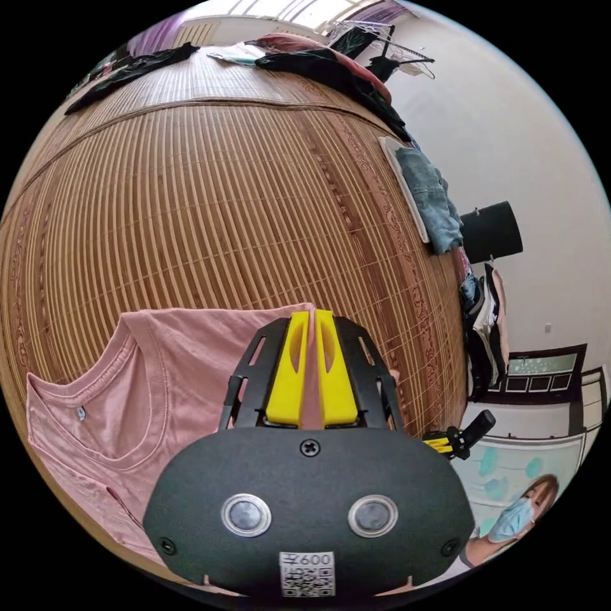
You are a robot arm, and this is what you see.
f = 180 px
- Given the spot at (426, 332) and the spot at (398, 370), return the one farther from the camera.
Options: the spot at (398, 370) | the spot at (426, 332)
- the spot at (426, 332)
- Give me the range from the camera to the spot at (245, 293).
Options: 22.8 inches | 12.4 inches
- 12.4 inches
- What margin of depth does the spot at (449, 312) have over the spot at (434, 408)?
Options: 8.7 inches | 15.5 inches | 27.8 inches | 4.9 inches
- 4.9 inches
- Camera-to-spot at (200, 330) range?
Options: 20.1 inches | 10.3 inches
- 10.3 inches
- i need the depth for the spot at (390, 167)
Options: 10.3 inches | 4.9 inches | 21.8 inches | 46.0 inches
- 21.8 inches
